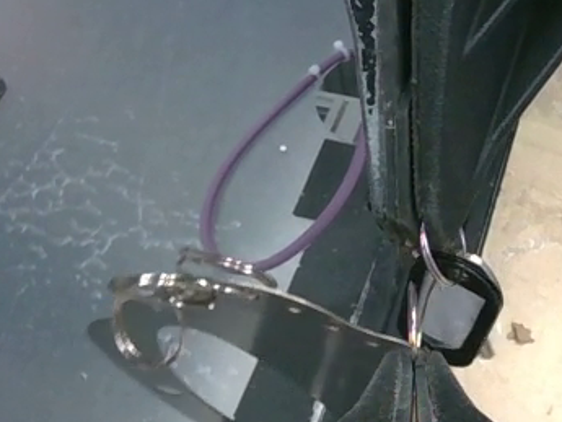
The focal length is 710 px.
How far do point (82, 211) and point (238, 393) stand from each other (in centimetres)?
18.5

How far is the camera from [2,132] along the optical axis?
59.2 centimetres

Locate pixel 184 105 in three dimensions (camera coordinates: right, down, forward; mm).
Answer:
(-70, -81, 568)

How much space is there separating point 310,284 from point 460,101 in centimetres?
33.4

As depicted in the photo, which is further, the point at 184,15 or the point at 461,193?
the point at 184,15

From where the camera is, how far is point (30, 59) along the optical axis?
0.632 meters

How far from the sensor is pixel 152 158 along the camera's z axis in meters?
0.547

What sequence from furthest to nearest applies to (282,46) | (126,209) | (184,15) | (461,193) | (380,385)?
(184,15) → (282,46) → (126,209) → (461,193) → (380,385)

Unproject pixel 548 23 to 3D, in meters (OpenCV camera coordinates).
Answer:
(0.063, -0.044, 0.158)

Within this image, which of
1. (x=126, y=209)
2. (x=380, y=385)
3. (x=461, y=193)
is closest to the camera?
(x=380, y=385)

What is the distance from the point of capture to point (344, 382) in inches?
16.59

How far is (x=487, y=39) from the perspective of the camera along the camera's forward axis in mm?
142

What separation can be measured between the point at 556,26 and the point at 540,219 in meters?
0.321

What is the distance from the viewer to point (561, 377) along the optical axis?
0.398m

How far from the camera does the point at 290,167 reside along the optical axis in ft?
1.687

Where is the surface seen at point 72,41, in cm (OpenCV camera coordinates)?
(-16.8, -14.1, 63.3)

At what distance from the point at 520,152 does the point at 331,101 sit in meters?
0.147

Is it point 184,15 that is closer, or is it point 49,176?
point 49,176

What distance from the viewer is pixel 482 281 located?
14.9cm

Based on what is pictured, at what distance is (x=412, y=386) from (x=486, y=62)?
7.0 centimetres

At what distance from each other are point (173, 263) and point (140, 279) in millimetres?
23

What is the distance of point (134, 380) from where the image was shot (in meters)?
0.457

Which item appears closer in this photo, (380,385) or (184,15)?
(380,385)
